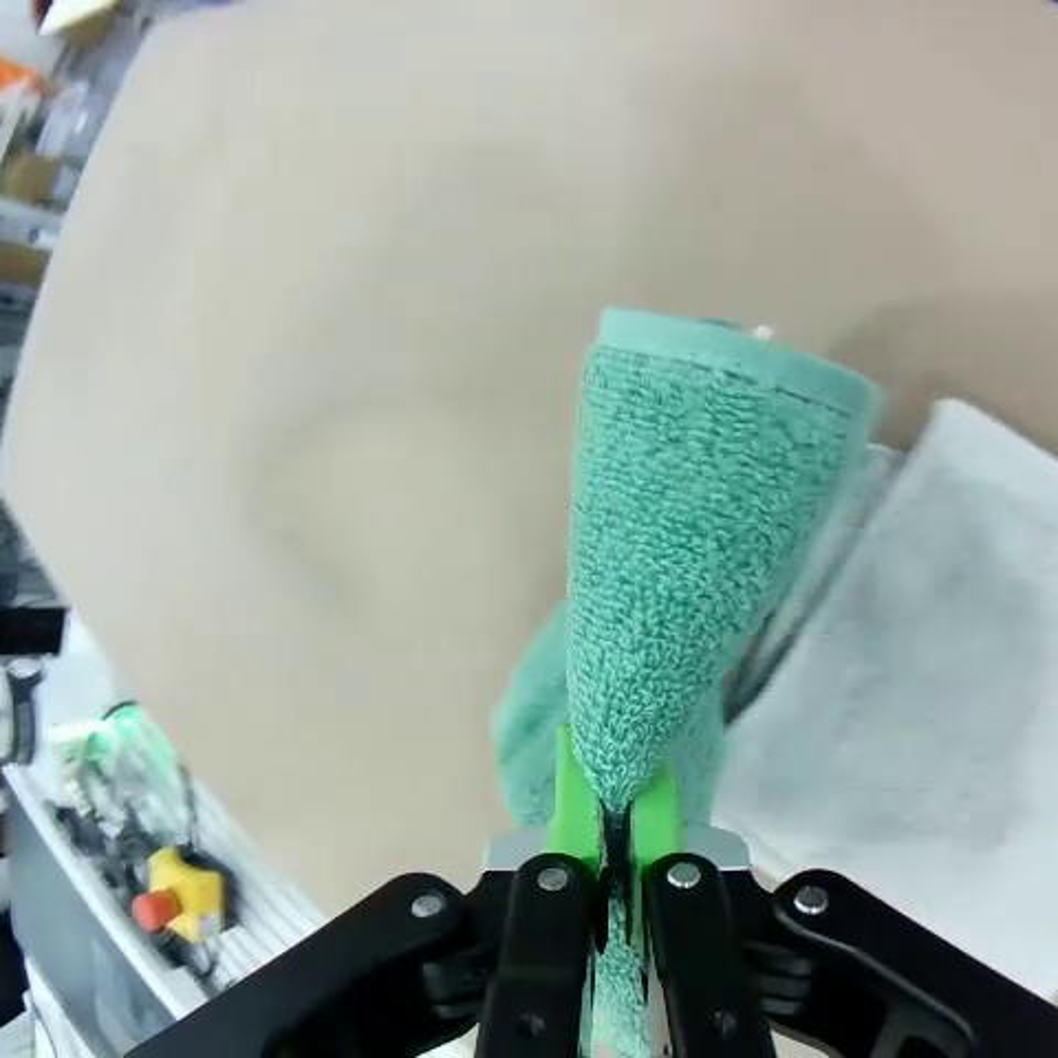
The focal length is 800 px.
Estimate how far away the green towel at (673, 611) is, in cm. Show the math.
Real size ≈ 7.8 cm
Endpoints: (624, 806), (745, 334)
Size in the image = √((745 - 624)² + (806 - 334)²) = 487 px
Distance from the camera = focal length · real size / size in the image = 800 · 7.8 / 487 = 12.8 cm
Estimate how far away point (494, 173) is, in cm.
39.9
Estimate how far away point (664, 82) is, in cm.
35.2
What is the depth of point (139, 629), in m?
0.558
